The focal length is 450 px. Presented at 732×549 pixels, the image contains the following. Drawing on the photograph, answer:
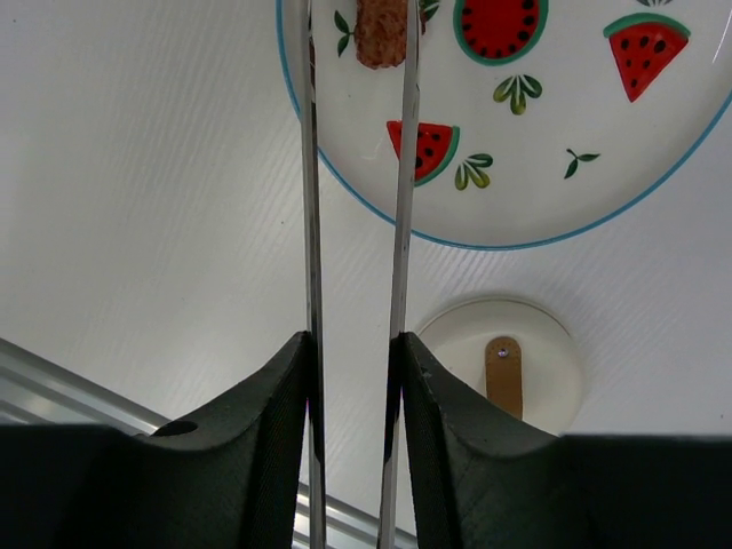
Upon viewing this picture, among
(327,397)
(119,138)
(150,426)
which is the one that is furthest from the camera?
(150,426)

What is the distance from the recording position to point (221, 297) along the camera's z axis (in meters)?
0.275

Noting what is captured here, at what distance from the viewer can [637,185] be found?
21.7 cm

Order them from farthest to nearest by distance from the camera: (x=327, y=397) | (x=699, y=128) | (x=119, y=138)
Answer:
(x=327, y=397)
(x=119, y=138)
(x=699, y=128)

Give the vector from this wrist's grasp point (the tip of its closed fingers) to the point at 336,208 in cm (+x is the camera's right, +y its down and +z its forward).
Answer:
(-1.2, -5.8, 9.8)

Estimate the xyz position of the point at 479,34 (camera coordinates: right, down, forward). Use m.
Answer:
(0.052, -0.112, 0.203)

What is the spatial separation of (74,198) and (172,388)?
0.136 m

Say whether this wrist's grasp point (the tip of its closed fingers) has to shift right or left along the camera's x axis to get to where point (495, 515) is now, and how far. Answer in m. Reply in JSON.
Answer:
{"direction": "right", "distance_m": 0.020}

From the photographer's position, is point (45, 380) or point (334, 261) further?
point (45, 380)

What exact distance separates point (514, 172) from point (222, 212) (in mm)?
159

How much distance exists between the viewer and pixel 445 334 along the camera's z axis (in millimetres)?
256

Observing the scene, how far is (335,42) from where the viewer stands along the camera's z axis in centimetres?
20.7

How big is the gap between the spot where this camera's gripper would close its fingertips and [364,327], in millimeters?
128

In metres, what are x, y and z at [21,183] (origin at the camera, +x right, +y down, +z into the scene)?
(-0.198, -0.055, 0.254)

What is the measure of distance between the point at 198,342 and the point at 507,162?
0.215 metres

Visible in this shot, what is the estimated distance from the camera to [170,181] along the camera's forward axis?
0.248 metres

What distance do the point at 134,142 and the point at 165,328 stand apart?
11.6cm

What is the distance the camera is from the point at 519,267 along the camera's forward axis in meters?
0.253

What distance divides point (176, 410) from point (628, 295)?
30.1cm

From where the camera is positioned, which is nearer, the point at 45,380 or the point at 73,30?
the point at 73,30

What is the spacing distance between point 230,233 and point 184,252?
32mm

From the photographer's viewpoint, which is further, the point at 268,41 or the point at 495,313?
the point at 495,313

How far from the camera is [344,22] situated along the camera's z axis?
20.4 centimetres

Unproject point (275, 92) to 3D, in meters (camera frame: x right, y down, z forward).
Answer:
(-0.046, -0.094, 0.225)

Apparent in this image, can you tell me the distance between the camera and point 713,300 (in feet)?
0.830

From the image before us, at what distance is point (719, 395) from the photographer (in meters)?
0.278

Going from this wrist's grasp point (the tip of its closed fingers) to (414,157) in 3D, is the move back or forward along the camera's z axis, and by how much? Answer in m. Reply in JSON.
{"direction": "forward", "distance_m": 0.077}
